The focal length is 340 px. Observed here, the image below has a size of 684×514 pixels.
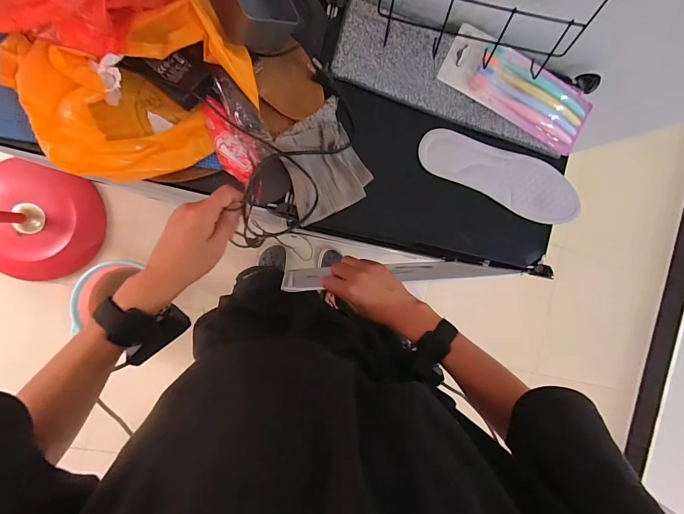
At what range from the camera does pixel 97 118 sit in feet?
1.398

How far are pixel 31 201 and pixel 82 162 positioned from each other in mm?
1154

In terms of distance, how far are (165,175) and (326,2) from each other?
319 millimetres

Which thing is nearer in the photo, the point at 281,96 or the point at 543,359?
the point at 281,96

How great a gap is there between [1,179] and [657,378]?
302.2 cm

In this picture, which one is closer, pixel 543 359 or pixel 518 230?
pixel 518 230

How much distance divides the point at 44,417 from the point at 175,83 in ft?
1.219

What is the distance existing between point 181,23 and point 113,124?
0.149m

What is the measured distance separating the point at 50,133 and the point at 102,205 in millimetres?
1050

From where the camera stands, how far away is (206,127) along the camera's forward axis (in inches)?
17.24

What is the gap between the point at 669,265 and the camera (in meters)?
1.904

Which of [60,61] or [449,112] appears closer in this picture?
[60,61]

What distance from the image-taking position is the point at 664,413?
5.769 feet

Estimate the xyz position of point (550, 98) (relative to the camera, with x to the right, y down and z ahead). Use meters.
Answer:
(0.320, -0.244, 0.530)

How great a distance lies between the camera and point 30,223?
1169 mm

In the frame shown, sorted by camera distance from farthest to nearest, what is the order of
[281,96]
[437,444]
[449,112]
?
[449,112] > [281,96] > [437,444]

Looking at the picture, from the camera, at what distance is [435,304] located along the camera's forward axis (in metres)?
1.902

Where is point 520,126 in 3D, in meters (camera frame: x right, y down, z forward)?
(0.273, -0.200, 0.528)

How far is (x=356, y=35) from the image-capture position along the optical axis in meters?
0.471

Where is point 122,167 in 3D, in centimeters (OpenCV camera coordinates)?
(-25.9, -10.6, 40.7)

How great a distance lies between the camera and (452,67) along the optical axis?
498 millimetres

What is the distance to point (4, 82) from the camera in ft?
1.251

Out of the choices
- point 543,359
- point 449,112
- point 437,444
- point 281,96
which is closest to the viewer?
point 437,444
